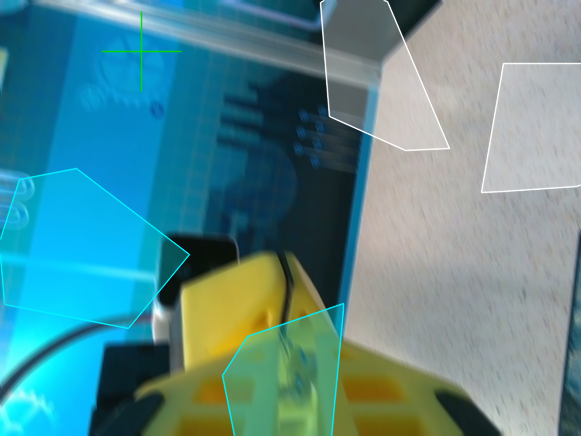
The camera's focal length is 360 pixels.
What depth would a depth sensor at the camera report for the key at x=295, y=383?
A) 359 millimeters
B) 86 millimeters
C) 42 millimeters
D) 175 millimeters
B)
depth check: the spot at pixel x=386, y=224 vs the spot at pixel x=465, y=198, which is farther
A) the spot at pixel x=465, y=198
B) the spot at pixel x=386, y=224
B)
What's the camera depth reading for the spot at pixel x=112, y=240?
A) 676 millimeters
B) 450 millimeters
A)
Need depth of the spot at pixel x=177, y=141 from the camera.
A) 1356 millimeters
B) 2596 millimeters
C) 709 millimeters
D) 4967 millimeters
C)
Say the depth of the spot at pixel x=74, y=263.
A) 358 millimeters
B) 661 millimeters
B)
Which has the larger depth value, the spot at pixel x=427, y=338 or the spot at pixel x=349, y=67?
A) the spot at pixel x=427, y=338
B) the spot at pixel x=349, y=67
B)
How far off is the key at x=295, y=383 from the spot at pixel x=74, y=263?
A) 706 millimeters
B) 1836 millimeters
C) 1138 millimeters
A)
